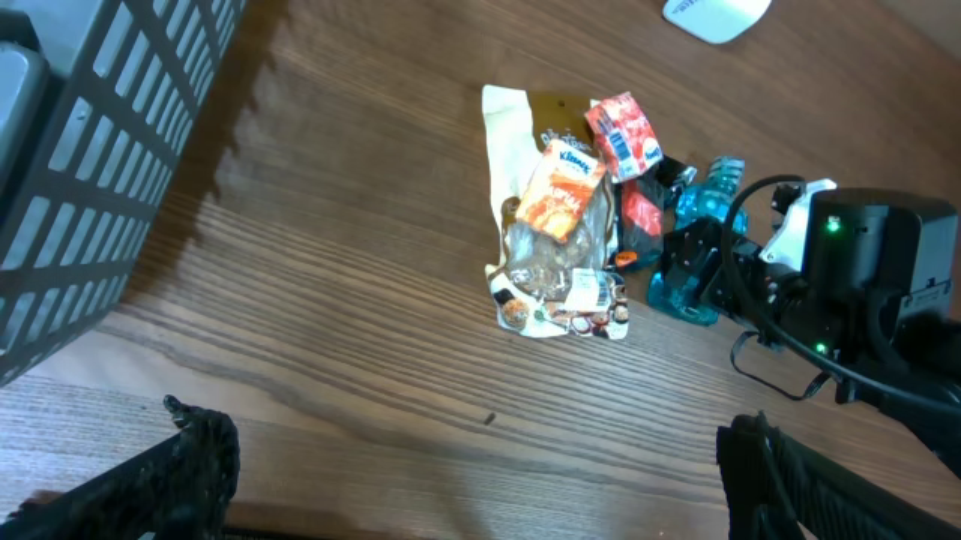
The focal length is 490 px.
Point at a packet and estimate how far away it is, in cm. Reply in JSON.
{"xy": [628, 144], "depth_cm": 43.1}
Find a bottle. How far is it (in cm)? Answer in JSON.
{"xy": [706, 201], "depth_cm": 47.9}
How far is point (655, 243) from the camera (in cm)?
45.8
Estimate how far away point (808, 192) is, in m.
0.39
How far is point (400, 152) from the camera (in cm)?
41.3
